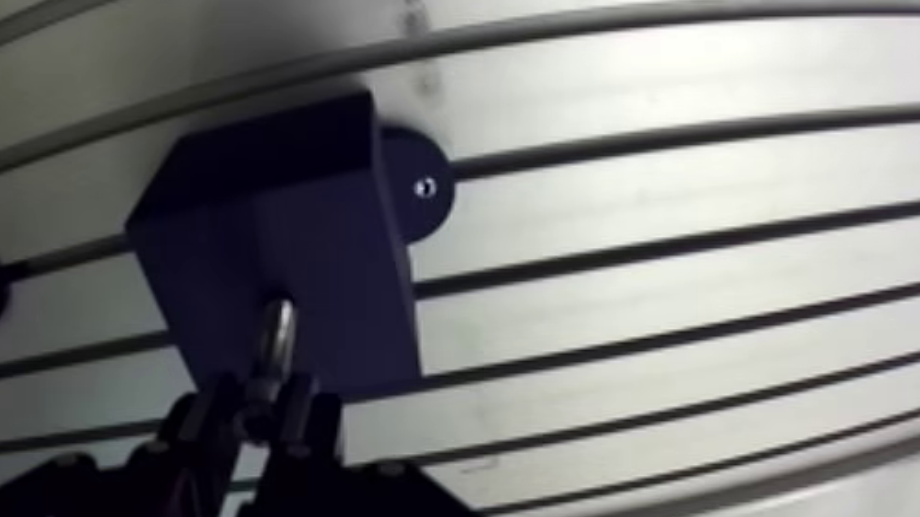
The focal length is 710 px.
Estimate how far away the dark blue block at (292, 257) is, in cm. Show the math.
Actual span ~ 7.5 cm
Edge pixels: (154, 290), (398, 233)
Apparent span = sqrt((398 - 154)**2 + (290 - 233)**2) = 251 px
Depth = focal length * actual span / apparent span = 710 * 7.5 / 251 = 21.2 cm
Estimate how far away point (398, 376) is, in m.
0.227
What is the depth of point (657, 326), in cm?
30.5
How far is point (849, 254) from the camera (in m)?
0.281
